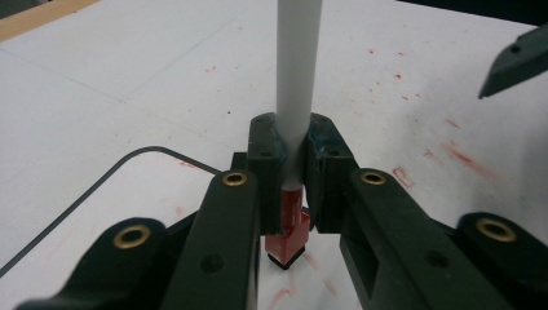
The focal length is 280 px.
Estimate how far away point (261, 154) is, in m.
0.082
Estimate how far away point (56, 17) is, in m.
0.292
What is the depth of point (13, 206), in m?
0.145
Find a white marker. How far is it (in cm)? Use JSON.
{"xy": [299, 12], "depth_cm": 7.1}
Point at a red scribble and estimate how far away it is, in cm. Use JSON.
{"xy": [450, 120], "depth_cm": 19.4}
